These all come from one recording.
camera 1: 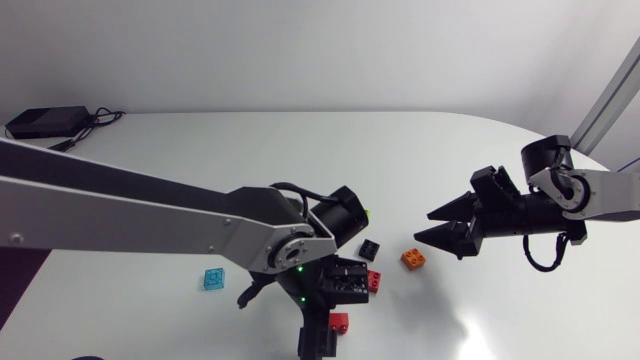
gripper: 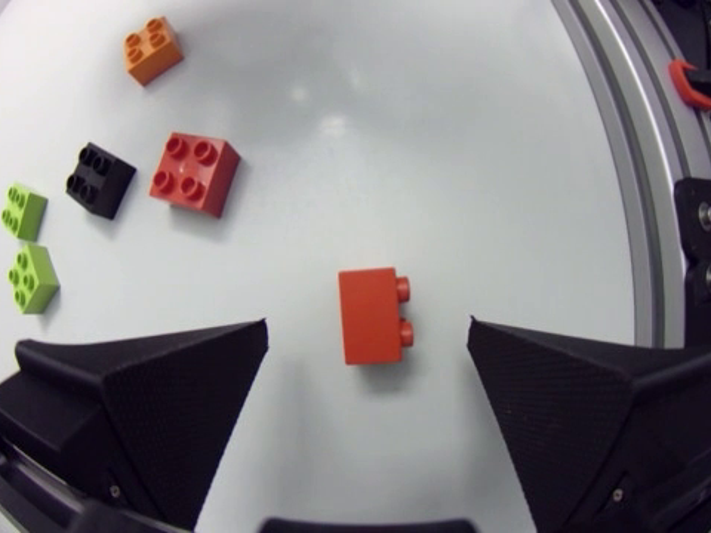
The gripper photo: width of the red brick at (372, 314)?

The red brick at (372, 314) is approximately 20 mm in width.

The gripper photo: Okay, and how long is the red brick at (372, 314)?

The overall length of the red brick at (372, 314) works out to 32 mm.

